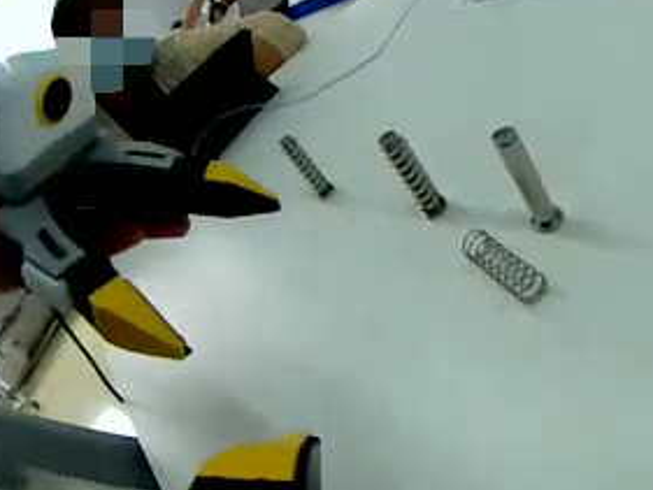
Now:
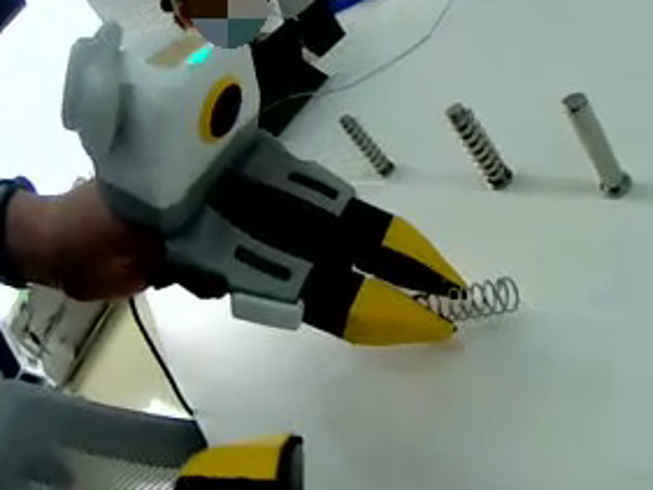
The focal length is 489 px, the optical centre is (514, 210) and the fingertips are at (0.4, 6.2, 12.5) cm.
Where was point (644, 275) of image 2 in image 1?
[574, 314]
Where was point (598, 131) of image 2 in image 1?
[528, 165]
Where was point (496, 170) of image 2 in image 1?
[429, 199]
